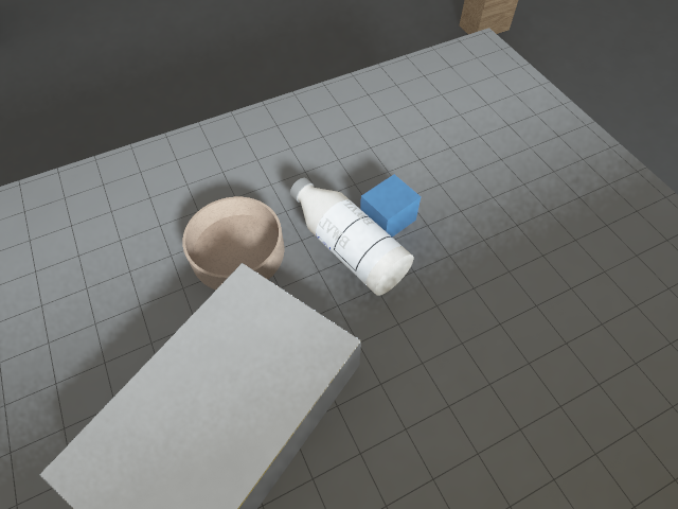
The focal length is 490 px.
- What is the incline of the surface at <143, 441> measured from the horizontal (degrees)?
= 0
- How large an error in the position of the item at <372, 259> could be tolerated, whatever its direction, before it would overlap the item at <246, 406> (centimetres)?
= 7
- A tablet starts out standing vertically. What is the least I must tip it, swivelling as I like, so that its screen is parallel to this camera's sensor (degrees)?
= 57
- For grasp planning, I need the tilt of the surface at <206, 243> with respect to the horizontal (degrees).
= 0
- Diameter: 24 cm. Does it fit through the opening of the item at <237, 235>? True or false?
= False.
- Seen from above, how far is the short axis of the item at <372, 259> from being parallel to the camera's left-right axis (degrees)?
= 41
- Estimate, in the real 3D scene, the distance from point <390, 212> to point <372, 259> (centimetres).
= 8
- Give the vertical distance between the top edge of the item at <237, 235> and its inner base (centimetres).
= 3
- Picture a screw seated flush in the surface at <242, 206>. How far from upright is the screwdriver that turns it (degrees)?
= 90
